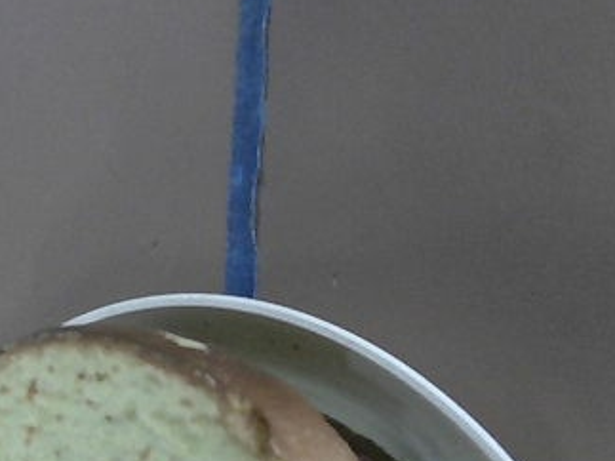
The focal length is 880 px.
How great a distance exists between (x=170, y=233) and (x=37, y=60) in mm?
84

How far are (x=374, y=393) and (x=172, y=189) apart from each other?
0.287 feet

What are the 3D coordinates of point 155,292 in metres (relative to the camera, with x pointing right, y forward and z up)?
(-0.046, 0.261, -0.019)

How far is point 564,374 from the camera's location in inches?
8.41

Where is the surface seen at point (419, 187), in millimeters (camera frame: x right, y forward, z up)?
(29, 233, 11)

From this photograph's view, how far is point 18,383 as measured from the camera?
0.561 feet

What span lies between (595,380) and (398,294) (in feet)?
0.164

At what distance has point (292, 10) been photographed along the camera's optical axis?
0.254 meters

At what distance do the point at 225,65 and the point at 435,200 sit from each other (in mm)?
77

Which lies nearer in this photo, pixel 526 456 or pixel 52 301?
pixel 526 456

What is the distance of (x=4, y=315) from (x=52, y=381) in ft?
0.419

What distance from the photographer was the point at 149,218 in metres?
0.266

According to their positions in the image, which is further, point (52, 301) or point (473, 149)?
point (52, 301)

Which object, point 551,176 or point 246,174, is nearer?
point 551,176

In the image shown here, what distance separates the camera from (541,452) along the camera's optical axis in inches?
8.41

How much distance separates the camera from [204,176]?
0.851 ft

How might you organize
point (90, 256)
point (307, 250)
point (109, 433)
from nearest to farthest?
point (109, 433)
point (307, 250)
point (90, 256)

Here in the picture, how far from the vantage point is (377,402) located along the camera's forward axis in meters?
0.225

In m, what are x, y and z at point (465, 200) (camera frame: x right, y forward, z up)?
(0.039, 0.227, 0.007)

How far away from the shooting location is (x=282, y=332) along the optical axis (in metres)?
0.233

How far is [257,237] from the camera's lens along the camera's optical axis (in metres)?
0.250

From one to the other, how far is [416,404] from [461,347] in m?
0.018

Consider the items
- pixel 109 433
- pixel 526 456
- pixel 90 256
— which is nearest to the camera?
pixel 109 433
